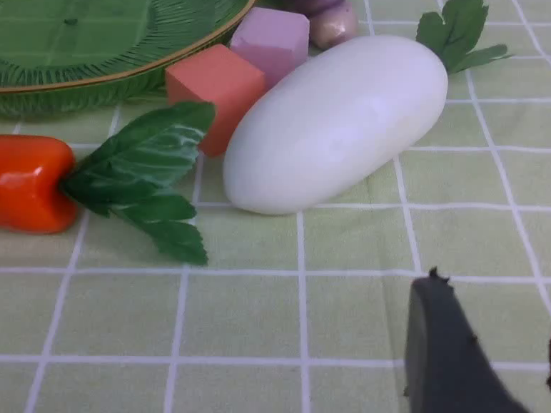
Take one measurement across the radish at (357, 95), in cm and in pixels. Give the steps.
Physical span ≈ 5.8 cm
Edges: (330, 48), (394, 156)
Span in the image = sqrt((394 - 330)^2 + (156 - 48)^2) = 126 px
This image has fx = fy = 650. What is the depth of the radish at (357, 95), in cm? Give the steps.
Depth = focal length * physical span / span in the image = 650 * 5.8 / 126 = 29.9 cm
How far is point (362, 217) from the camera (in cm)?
28.9
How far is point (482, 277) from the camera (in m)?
0.265
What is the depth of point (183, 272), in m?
0.269
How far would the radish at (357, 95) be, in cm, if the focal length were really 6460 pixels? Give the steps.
Depth = focal length * physical span / span in the image = 6460 * 5.8 / 126 = 297.4 cm
